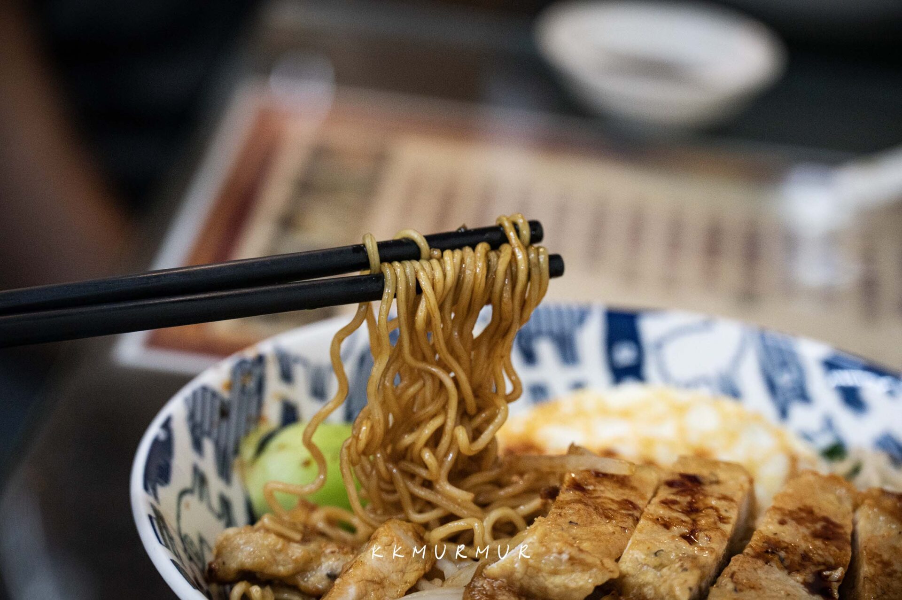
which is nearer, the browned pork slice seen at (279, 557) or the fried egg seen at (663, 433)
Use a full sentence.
For the browned pork slice seen at (279, 557) versus the fried egg seen at (663, 433), closer to the camera is the browned pork slice.
